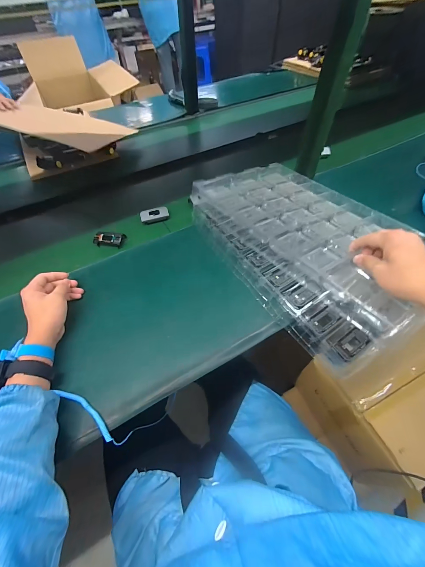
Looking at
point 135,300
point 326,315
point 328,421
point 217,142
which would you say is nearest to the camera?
point 326,315

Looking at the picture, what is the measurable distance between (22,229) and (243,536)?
0.878 metres

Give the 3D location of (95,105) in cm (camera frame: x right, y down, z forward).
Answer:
(-58.6, -88.7, 125.5)

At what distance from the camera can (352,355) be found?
0.440m

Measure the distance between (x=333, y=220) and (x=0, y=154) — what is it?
1315 mm

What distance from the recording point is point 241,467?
0.411 m

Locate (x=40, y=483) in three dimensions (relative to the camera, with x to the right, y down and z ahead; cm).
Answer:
(-21.4, 24.8, 31.1)

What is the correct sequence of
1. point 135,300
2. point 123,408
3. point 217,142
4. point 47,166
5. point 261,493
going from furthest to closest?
point 217,142 > point 47,166 > point 135,300 > point 123,408 > point 261,493

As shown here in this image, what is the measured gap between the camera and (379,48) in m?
1.263

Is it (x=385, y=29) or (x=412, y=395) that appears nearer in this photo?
(x=412, y=395)

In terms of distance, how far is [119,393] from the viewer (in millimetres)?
445

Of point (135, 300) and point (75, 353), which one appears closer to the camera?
point (75, 353)

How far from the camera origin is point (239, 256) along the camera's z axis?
0.566 metres

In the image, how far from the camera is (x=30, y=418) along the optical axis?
0.347 meters

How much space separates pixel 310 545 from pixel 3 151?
150.5 centimetres

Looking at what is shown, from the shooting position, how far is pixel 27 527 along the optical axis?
0.266 meters

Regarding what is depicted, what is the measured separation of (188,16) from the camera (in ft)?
2.813

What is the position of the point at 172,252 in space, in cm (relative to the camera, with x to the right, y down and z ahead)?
(-9.7, -7.4, 61.0)

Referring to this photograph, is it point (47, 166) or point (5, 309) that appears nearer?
point (5, 309)

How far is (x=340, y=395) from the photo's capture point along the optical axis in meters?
0.630

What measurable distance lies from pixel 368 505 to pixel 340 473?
66.8cm

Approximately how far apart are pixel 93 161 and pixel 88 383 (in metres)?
0.770

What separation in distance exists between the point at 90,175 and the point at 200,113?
548mm
